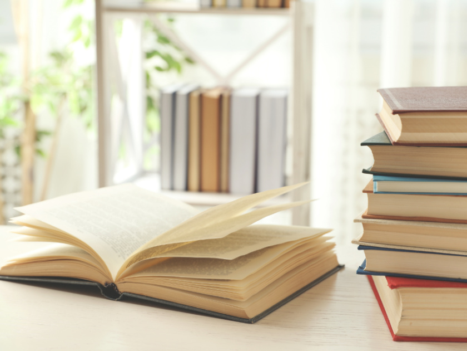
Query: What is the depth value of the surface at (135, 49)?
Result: 1.80 m
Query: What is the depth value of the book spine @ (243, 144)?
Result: 1.60 m
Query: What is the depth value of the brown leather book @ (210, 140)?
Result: 1.61 m
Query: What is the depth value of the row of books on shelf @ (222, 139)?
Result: 1.61 m
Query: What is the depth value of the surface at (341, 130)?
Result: 1.74 m
